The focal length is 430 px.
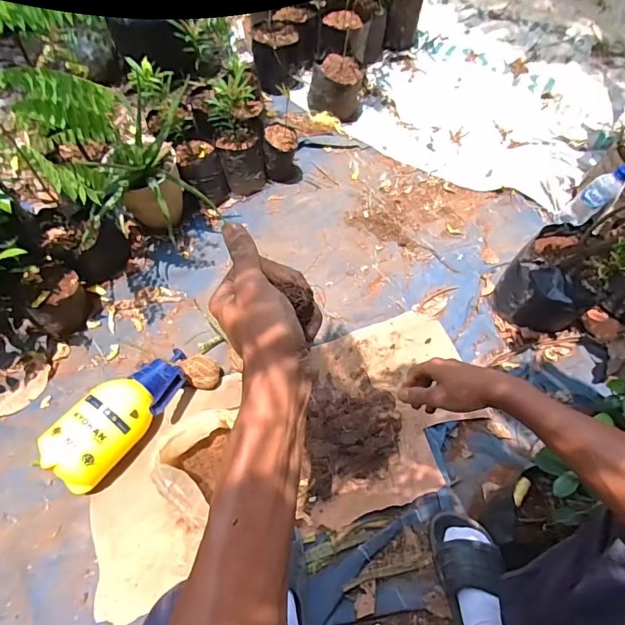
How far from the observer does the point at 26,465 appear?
853mm

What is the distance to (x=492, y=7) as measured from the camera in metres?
1.707

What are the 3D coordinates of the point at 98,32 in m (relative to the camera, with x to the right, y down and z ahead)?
(-0.675, -0.885, 1.369)

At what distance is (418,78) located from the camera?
1502 millimetres

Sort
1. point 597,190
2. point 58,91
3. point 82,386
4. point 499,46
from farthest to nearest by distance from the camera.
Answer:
point 499,46 → point 597,190 → point 82,386 → point 58,91

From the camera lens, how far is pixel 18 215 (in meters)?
1.068

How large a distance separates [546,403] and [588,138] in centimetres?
123.5

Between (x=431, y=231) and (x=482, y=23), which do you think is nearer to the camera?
(x=431, y=231)

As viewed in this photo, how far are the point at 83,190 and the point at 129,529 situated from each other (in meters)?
0.622

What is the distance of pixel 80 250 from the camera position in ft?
3.155

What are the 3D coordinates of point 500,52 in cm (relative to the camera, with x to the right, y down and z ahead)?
(66.6, -92.0, 153.6)

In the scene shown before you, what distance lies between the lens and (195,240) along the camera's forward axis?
112.8 cm

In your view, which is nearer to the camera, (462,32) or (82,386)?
(82,386)

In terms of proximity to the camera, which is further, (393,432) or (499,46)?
(499,46)

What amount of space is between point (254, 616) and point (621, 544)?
313 millimetres

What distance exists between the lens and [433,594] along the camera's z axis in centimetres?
72.1

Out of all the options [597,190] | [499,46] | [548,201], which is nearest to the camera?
[597,190]

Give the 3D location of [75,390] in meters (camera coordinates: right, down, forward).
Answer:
(-0.510, 0.169, 0.935)

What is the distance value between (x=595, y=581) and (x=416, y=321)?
67.2 cm

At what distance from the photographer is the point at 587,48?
1554mm

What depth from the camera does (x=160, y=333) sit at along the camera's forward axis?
3.333 ft

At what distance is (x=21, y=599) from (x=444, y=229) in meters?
1.187

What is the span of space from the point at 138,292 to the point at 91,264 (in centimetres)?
12.2
